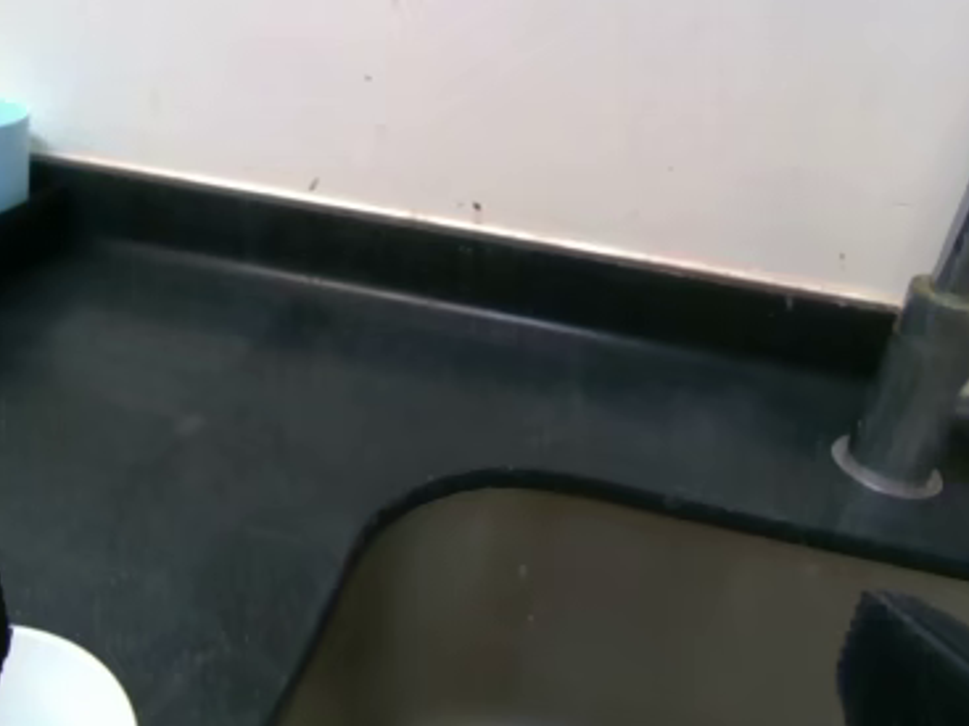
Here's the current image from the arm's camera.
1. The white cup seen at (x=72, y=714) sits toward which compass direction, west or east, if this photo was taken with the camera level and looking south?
east
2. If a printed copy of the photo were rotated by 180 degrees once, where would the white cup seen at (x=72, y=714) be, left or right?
right
